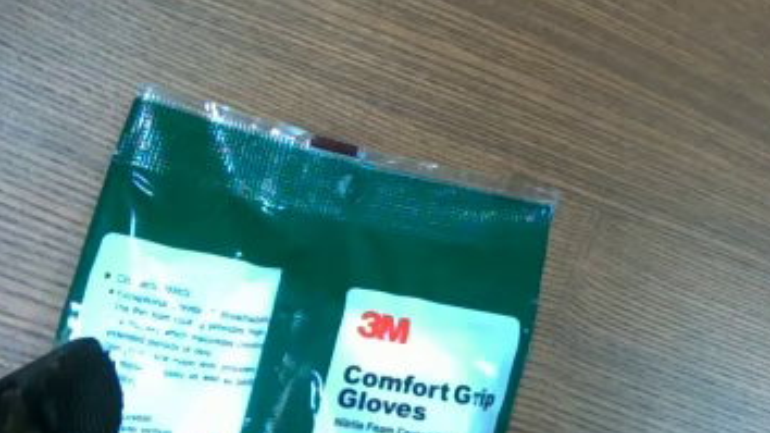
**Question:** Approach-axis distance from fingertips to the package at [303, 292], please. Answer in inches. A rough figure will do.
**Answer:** 4

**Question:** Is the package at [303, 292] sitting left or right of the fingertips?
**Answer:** left

